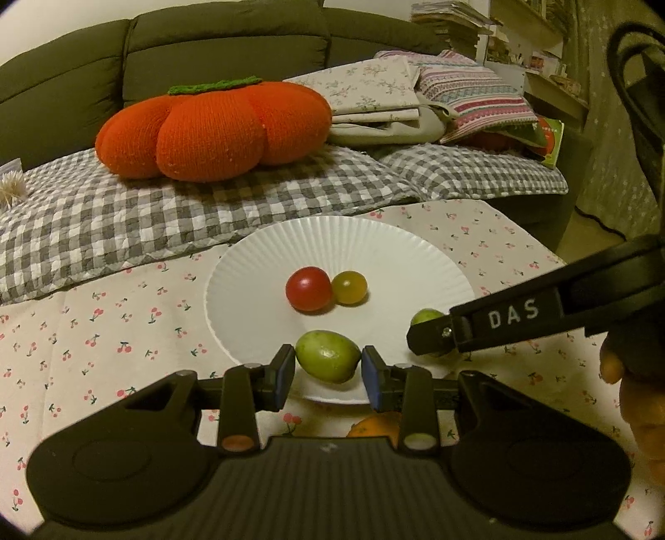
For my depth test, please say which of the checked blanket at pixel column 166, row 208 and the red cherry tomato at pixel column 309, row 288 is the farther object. The checked blanket, I'd say.
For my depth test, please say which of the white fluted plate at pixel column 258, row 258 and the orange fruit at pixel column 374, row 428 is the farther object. The white fluted plate, I'd say.
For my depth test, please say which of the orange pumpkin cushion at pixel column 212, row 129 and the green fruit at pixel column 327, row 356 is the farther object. The orange pumpkin cushion, I'd say.
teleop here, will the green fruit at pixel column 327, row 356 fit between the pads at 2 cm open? Nope
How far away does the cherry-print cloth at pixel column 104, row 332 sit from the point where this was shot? About 22.6 cm from the camera.
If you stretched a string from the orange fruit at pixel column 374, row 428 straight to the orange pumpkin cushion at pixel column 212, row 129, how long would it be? It comes to 31.7 cm.
